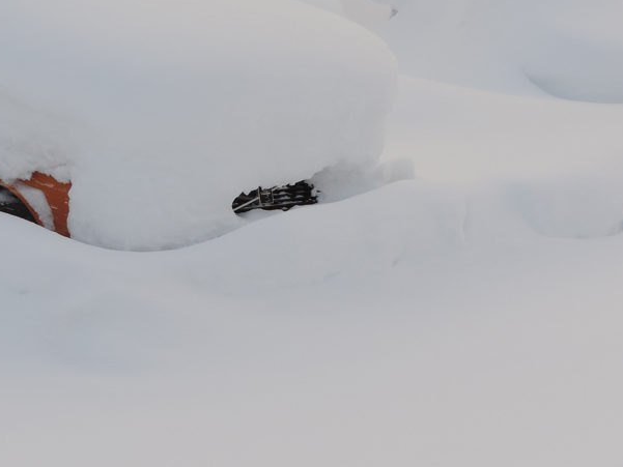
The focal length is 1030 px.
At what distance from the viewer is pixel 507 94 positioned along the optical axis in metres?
9.17

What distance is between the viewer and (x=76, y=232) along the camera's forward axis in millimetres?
4764

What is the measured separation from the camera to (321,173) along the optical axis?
18.8 ft

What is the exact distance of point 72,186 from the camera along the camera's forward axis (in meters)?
4.72

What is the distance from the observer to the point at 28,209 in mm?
4971
